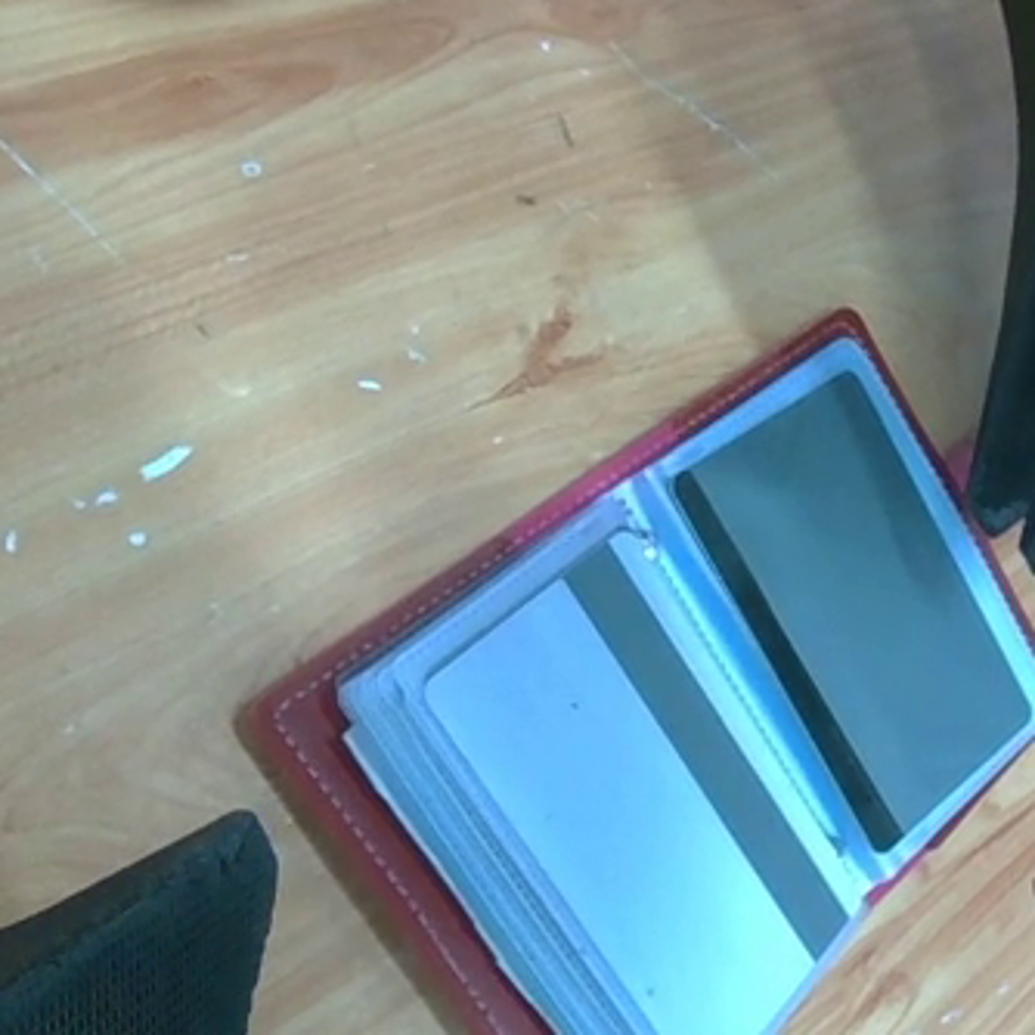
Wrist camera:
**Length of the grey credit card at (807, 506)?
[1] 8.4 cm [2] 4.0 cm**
[1]

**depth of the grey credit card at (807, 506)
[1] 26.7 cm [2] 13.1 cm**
[1]

